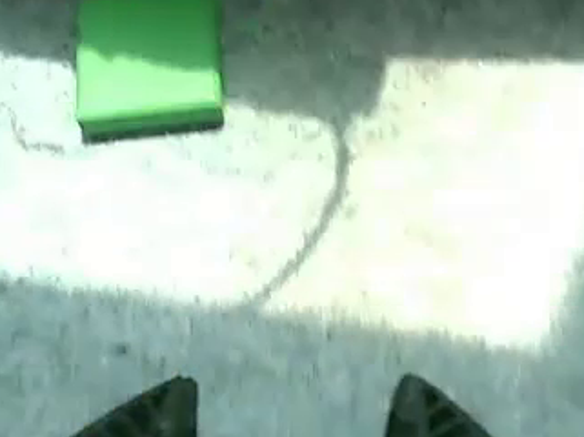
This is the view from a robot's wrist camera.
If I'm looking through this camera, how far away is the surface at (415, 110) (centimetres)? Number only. 20.2
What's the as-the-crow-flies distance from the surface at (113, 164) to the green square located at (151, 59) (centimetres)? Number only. 2.8
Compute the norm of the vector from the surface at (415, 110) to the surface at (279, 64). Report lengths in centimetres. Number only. 3.6
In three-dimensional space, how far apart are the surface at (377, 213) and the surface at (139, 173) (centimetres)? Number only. 5.9
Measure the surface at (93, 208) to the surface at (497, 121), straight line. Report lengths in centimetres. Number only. 9.9
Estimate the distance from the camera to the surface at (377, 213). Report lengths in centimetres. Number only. 19.3
